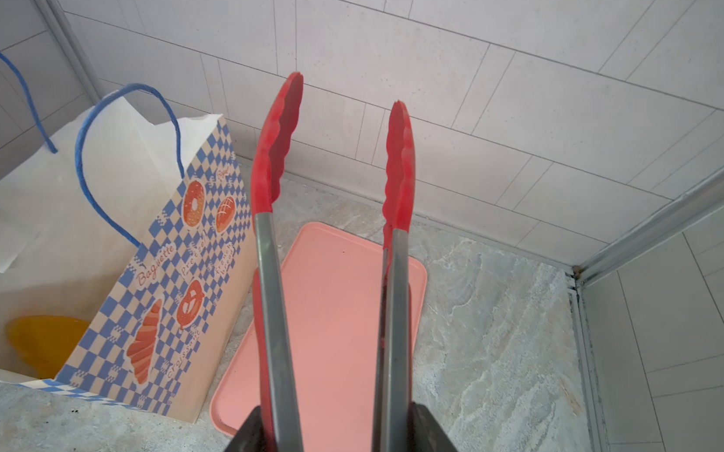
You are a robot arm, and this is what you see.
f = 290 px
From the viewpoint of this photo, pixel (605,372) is 22.6 inches away.
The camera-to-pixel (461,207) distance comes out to 26.6 inches.
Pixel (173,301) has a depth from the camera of 11.2 inches.
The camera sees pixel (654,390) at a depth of 19.2 inches.
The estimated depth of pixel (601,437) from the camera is 20.4 inches.
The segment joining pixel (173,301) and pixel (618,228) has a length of 30.1 inches.
